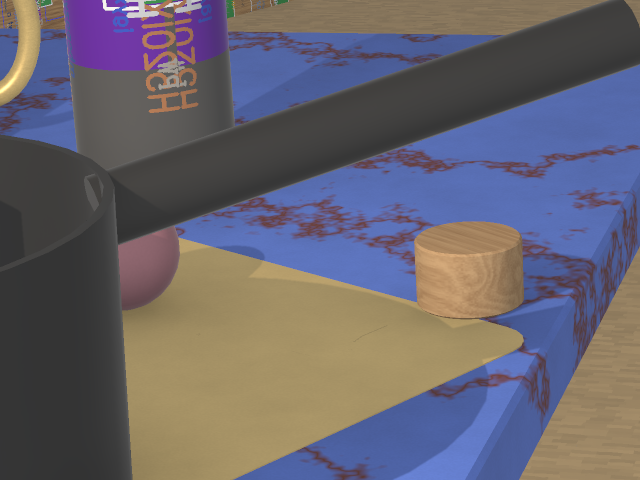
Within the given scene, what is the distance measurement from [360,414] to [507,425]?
4.6cm

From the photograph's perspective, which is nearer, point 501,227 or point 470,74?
point 470,74

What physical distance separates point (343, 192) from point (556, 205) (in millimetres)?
92

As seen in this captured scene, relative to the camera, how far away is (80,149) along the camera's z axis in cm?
93.6

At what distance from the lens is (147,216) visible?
2.152 feet

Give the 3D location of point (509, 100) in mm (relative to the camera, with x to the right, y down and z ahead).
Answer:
(57, -42, 682)

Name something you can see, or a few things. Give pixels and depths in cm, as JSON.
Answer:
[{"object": "cylinder", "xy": [469, 270], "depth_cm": 79.0}]

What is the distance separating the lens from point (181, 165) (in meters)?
0.658

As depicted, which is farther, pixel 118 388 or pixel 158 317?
pixel 158 317

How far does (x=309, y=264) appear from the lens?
0.864 m

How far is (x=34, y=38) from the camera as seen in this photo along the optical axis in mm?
1023

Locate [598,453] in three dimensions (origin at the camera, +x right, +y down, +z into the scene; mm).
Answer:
(333, 255, 2732)

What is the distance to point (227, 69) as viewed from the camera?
932 mm

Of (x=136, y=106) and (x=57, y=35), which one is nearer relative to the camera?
(x=136, y=106)

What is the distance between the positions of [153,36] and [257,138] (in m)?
0.249

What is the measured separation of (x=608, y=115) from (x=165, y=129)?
22.9cm

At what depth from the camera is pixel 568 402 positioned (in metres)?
2.886

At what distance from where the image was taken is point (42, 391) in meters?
0.599
